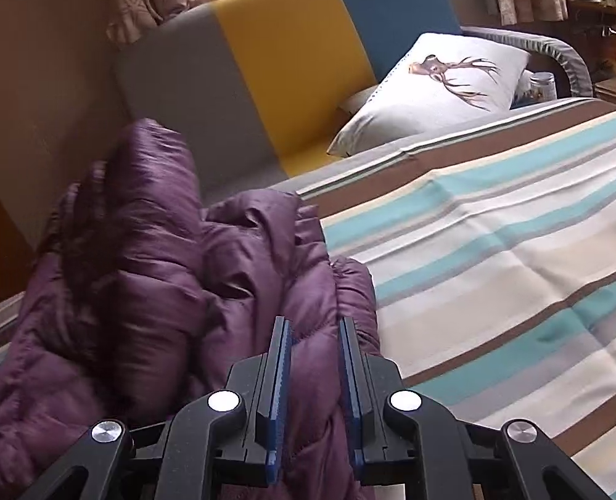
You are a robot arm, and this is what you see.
Query: How much distance separates the camera from the surface at (x=277, y=158)? I need it in mm. A rough figure will do.
Result: about 1151 mm
Query: Is there a white pillow in view?
Result: yep
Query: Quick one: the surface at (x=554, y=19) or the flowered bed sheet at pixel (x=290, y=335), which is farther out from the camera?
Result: flowered bed sheet not visible
Query: Is there a striped bedspread in this image?
Result: yep
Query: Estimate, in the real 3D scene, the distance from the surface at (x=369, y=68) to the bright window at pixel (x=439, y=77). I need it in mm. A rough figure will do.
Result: not in this picture
